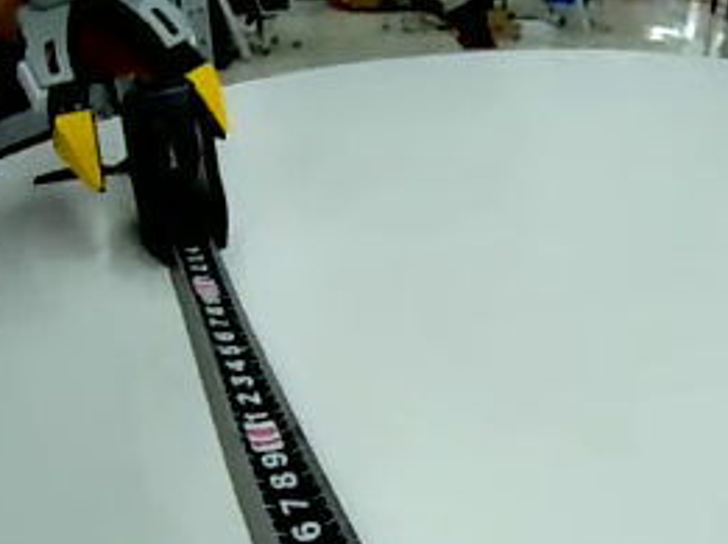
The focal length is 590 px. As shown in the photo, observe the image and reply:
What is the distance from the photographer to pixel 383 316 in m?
0.25

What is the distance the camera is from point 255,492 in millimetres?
165

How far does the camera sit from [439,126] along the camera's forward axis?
0.45m

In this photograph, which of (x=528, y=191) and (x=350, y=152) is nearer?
(x=528, y=191)

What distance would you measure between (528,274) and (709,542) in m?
0.15

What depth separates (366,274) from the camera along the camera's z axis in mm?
280

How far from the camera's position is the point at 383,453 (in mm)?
184

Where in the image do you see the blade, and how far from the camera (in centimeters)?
(297,506), 15.9 centimeters

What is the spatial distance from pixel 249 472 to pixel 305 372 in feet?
0.19

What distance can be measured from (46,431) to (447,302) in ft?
0.58

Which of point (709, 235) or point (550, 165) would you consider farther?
point (550, 165)

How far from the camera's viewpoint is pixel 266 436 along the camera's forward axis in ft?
0.60

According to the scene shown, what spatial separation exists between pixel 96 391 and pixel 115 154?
337 millimetres

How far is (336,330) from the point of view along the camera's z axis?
244mm

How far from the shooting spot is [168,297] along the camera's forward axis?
283mm

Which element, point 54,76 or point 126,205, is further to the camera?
point 126,205

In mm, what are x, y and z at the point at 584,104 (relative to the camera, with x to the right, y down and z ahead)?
(194, -158, 496)

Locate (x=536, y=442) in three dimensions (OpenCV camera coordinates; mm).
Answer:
(56, 54, 179)
